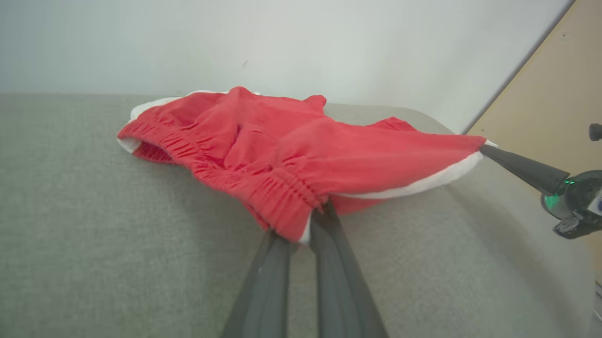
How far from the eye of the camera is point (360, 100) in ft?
2.206

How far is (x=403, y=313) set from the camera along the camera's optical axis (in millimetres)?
168

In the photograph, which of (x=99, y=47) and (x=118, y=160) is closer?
(x=118, y=160)

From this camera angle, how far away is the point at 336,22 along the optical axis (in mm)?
479

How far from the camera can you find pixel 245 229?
0.170 meters

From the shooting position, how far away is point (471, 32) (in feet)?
2.289

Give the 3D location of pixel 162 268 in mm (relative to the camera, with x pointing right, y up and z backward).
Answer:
(-83, -53, -133)

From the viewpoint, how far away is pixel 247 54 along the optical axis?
43.8cm

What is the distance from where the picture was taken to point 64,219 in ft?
0.436

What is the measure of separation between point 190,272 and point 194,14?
1.337 feet

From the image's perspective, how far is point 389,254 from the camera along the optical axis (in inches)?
8.07

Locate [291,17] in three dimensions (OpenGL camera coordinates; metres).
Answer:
(-0.020, 0.313, -0.431)

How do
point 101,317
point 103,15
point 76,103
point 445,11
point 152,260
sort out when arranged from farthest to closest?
point 445,11, point 103,15, point 76,103, point 152,260, point 101,317

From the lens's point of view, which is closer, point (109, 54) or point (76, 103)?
point (76, 103)

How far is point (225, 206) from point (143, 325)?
8.7cm

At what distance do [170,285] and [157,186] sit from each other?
0.079 meters

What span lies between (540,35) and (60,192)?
1422 mm
